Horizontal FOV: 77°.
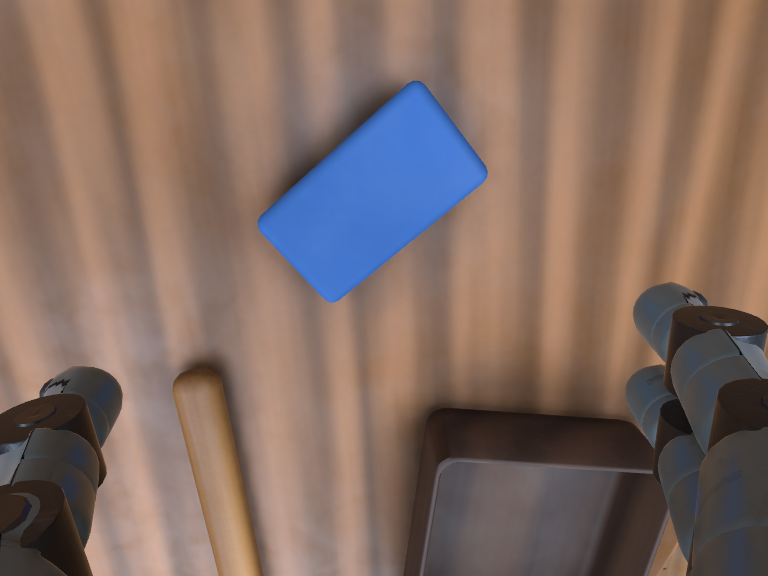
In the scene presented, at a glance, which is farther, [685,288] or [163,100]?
[163,100]

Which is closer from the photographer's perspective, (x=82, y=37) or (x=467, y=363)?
(x=82, y=37)

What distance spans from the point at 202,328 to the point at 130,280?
41mm

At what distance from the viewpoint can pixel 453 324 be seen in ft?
0.823

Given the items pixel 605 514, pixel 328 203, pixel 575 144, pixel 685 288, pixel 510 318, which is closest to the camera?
pixel 685 288

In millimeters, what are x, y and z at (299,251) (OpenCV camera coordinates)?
(-36, -15, 205)

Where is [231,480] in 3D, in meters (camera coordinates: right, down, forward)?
(-0.082, 0.103, 0.260)

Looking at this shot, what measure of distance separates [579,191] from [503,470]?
6.30 inches

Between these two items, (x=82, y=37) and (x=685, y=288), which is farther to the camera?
(x=82, y=37)

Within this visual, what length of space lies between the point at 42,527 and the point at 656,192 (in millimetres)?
254

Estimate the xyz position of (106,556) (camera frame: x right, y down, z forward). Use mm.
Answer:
(-169, 164, 295)

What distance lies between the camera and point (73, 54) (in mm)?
205

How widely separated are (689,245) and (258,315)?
0.715ft

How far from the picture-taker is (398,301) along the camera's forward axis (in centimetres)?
24.6

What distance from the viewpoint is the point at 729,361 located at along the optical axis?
0.267ft

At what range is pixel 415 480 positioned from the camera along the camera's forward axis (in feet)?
0.928

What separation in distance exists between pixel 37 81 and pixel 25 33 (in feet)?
0.061

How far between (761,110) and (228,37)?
9.40 inches

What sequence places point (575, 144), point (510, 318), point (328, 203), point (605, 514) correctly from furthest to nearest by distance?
point (605, 514) > point (510, 318) > point (575, 144) > point (328, 203)

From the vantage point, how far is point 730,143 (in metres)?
0.225

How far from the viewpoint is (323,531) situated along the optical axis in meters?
0.294

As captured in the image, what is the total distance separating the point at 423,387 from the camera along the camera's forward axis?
263 mm

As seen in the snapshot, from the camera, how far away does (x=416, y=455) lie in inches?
10.91
